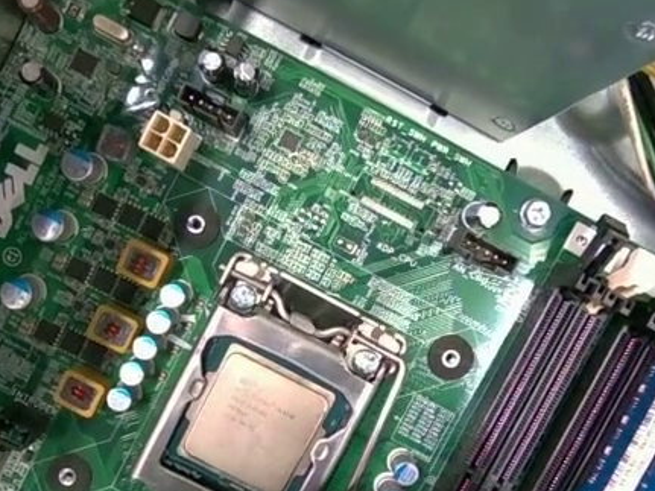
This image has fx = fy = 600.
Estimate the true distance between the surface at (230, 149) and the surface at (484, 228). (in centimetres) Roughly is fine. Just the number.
7
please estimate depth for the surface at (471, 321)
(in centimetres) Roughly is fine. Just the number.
16
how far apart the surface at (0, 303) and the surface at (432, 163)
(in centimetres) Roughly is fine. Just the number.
12
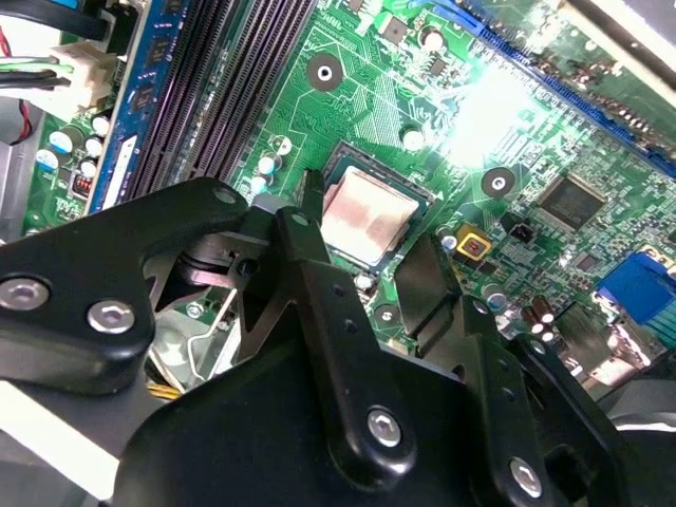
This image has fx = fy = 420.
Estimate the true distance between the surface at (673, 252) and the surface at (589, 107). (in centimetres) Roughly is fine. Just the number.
8
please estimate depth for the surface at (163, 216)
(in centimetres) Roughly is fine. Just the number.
9
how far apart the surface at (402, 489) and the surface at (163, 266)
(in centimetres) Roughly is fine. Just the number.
6
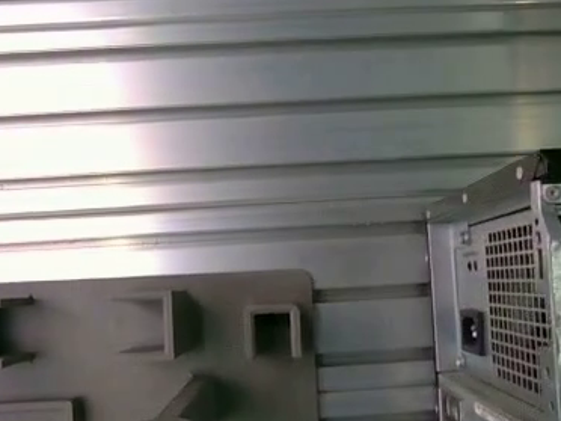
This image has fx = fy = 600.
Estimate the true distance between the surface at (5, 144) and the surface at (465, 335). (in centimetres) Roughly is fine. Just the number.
30
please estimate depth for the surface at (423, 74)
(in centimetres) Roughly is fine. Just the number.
39
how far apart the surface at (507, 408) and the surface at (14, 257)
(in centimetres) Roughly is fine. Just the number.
30
